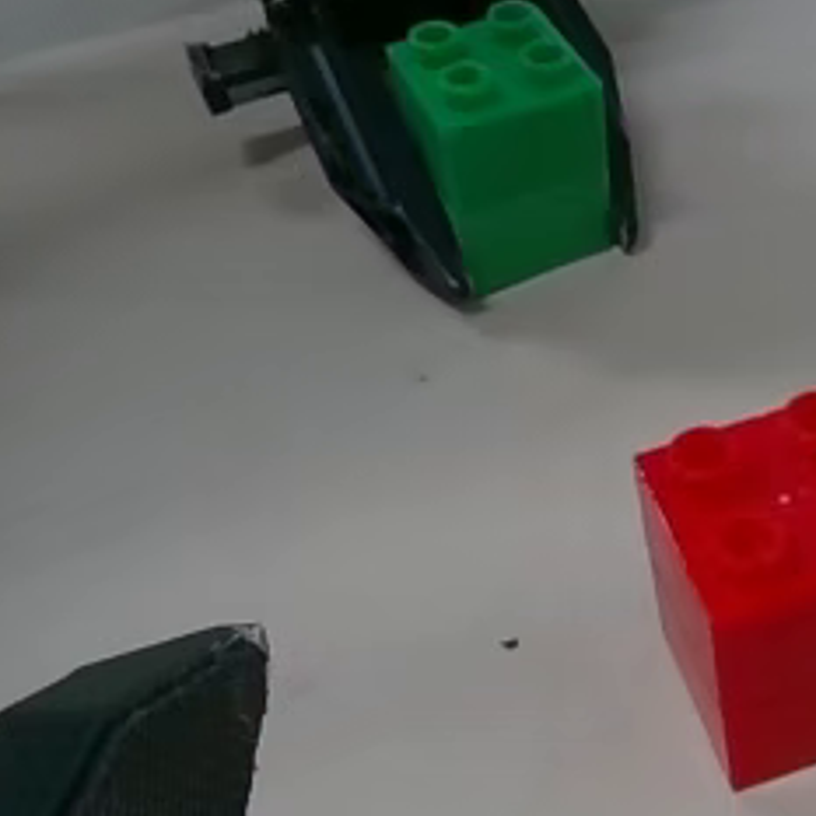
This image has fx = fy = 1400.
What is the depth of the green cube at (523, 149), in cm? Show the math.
Physical size ≈ 4.7 cm
Edge pixels: (471, 22), (568, 259)
Size in the image = √((568 − 471)² + (259 − 22)²) = 256 px
Depth = focal length × physical size ÷ size in the image = 1400 × 4.7 ÷ 256 = 25.7 cm
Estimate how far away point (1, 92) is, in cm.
34.2
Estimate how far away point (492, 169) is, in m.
0.243
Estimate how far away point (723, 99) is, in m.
0.297
